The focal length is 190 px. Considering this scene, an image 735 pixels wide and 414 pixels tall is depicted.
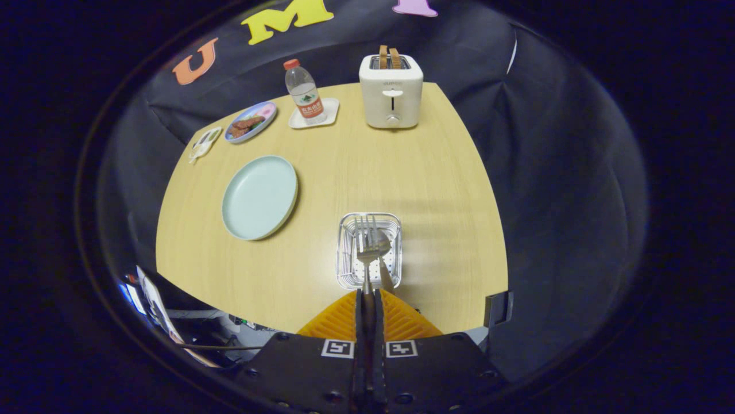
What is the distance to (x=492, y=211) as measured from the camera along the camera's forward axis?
1.063 feet

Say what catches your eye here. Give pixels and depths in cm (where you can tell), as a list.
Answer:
- white toaster (391, 98): 29.7 cm
- wooden table (436, 190): 35.0 cm
- spoon (383, 247)
- water bottle (304, 91)
- black clamp (497, 308): 22.4 cm
- small patterned plate (250, 122): 43.1 cm

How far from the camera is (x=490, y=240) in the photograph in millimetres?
301

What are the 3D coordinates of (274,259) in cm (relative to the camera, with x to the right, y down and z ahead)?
(-19.0, 10.6, 31.2)

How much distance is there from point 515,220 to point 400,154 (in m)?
0.81

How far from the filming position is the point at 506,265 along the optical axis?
0.28m

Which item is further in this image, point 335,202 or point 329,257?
point 335,202

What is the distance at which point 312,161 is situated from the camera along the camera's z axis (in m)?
0.39

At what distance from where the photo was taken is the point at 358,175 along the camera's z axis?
0.37m

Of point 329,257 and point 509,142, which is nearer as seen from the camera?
point 329,257

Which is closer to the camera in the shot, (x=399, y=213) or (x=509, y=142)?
(x=399, y=213)

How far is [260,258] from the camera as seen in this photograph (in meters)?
0.31

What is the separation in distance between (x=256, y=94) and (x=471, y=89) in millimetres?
983

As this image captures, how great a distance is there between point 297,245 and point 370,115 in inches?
13.72

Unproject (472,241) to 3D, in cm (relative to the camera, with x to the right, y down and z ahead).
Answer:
(18.4, 6.4, 30.3)

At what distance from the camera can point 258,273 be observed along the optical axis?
30.1 centimetres

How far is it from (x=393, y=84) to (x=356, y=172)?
223 mm

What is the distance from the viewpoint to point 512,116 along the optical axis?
53.5 cm
